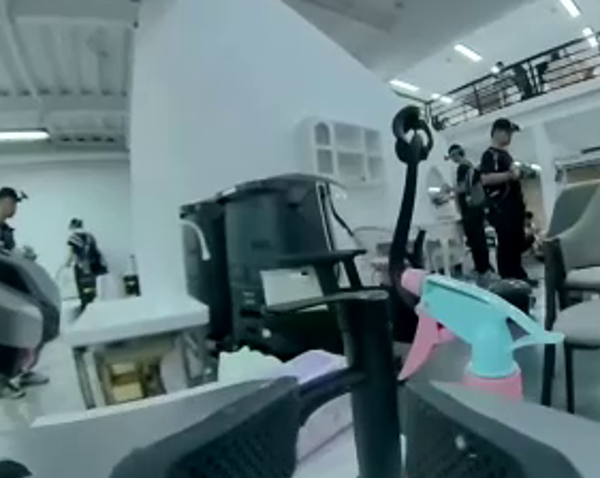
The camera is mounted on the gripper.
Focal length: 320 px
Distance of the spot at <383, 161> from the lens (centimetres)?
It's roughly 350.4 cm from the lens.

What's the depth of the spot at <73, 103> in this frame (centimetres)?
Close to 324.8 cm.

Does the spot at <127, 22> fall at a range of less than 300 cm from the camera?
Yes

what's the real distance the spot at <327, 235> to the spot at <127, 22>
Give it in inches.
Roughly 84.5 in.

